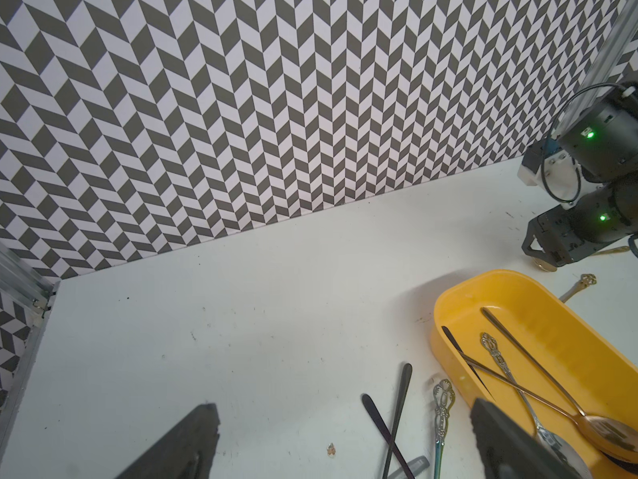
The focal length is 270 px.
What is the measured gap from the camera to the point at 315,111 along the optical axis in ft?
1.542

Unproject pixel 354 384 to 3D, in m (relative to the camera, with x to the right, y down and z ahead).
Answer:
(0.045, 0.173, 0.327)

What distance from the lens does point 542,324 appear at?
0.348 metres

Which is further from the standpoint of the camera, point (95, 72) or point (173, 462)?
point (95, 72)

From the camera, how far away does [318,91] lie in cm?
45.3

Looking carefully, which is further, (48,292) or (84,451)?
(48,292)

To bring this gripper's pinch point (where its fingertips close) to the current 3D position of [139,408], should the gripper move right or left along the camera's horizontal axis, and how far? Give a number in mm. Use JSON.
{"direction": "left", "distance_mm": 222}

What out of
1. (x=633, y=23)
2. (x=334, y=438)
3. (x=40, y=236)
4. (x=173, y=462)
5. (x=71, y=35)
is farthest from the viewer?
(x=633, y=23)

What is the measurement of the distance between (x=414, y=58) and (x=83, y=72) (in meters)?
0.478

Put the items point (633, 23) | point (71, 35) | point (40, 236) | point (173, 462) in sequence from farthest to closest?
point (633, 23) → point (40, 236) → point (71, 35) → point (173, 462)

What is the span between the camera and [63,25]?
31.9cm

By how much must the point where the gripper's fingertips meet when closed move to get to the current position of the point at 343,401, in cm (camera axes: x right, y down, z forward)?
(2.7, 12.8, 22.2)

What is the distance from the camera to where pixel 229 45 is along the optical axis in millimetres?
378

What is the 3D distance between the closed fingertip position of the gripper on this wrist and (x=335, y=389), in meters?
0.263

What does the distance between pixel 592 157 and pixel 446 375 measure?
10.62 inches

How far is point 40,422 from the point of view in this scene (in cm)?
32.1

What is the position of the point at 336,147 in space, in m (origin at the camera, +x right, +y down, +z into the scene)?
(0.037, -0.163, 0.523)

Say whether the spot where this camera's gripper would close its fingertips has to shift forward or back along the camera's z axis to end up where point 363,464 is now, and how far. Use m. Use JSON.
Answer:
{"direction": "forward", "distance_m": 0.179}

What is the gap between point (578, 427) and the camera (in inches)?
10.81

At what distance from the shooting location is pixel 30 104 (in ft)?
1.136

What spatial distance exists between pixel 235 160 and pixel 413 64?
0.346 metres

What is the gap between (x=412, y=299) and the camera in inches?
16.15

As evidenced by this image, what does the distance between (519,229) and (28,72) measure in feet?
2.489

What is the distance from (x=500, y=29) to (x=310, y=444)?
69.7cm

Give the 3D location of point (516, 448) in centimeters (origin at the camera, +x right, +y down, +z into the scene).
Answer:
(4.9, 4.9, 6.2)

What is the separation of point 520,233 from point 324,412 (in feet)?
1.555
